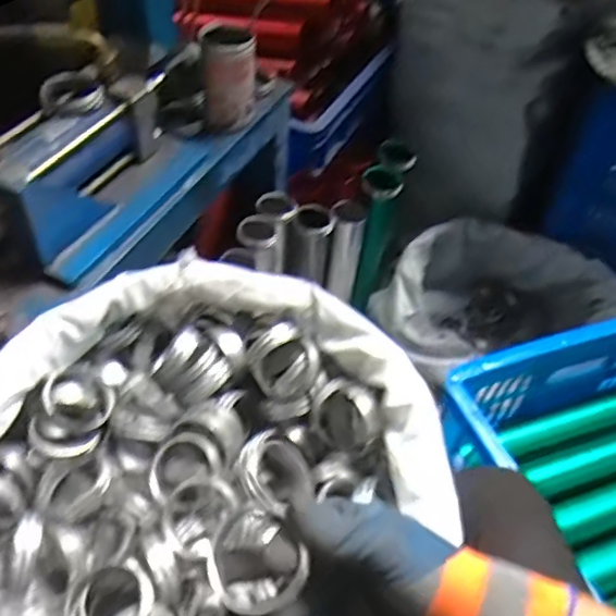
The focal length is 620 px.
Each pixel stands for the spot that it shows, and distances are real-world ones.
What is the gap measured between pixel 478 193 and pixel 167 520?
999 millimetres

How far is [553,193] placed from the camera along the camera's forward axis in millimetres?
1208

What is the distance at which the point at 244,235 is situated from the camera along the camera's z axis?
87.3 cm

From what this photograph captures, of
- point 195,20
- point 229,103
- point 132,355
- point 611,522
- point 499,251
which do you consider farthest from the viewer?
point 499,251

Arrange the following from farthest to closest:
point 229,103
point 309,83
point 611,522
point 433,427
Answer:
point 309,83 → point 611,522 → point 229,103 → point 433,427

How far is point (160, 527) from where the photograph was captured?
481mm

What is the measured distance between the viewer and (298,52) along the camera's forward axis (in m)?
1.056

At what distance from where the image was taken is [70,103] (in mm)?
645

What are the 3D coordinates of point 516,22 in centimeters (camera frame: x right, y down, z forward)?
(34.9, -47.9, 104.7)

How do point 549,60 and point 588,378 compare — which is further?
point 549,60

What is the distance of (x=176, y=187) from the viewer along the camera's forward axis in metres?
0.724

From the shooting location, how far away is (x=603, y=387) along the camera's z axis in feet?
2.875

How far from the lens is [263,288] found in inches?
22.23

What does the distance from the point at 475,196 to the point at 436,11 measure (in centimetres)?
36.7

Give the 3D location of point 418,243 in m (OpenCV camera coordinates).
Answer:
(0.205, -0.120, 1.161)

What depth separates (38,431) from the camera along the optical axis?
0.528 m

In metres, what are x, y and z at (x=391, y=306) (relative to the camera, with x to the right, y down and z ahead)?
(0.155, -0.003, 1.167)

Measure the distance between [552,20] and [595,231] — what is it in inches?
16.17

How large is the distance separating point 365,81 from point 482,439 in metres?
0.756

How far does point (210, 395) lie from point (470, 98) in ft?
2.812

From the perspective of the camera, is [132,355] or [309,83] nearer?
[132,355]

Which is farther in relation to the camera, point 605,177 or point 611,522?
point 605,177

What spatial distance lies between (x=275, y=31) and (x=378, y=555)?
0.910m
